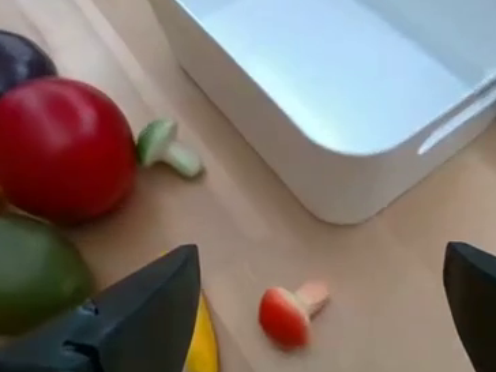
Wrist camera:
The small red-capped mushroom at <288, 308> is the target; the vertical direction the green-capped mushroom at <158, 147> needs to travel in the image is down.
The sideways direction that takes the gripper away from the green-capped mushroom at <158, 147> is right.
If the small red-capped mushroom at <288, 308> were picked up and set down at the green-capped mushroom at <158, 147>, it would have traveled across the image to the left.
